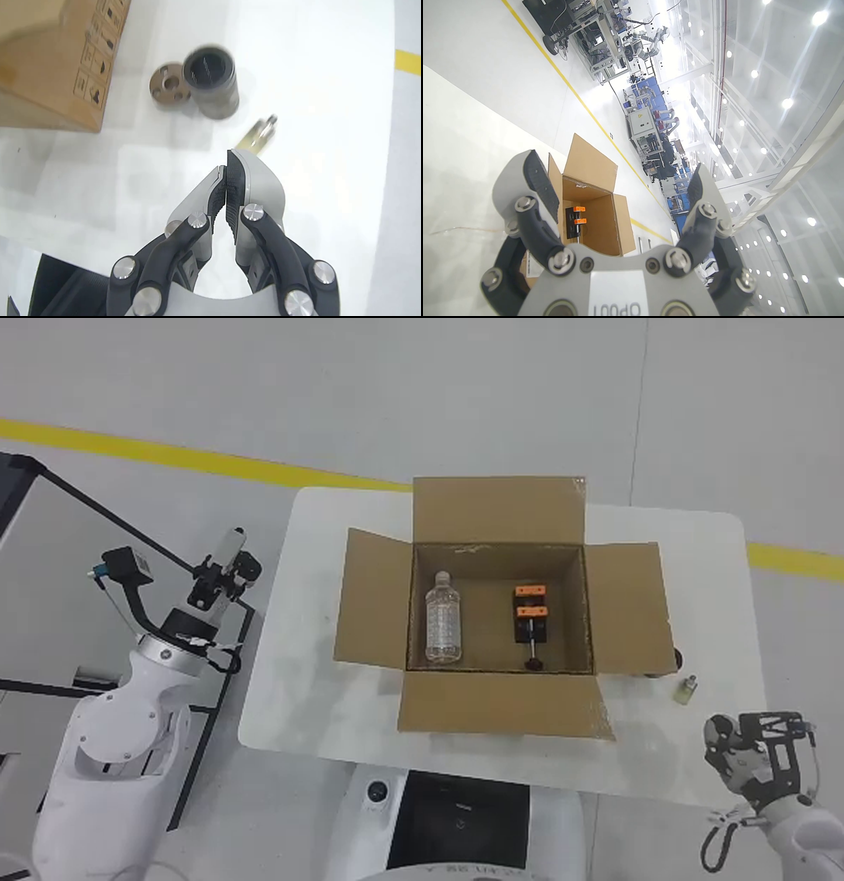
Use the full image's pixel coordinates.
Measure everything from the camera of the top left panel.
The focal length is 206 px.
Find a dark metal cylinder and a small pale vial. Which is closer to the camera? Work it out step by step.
Dark metal cylinder: at (211, 85), depth ≈ 19.2 cm
Small pale vial: at (259, 132), depth ≈ 23.7 cm
Depths: 19.2 < 23.7
Closer: dark metal cylinder
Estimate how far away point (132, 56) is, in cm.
29.6
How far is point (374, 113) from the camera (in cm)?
23.5
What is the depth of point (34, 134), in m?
0.304
